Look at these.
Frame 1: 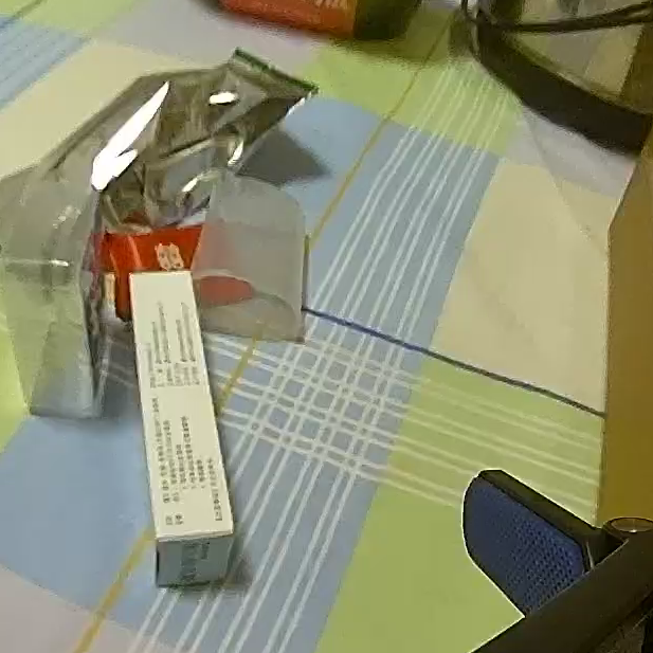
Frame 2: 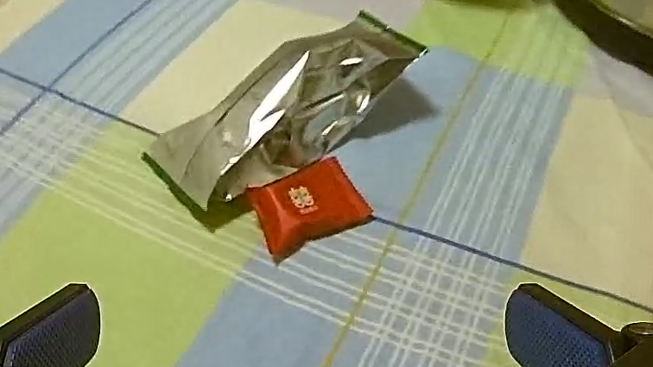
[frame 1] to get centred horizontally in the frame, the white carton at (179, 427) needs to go right.
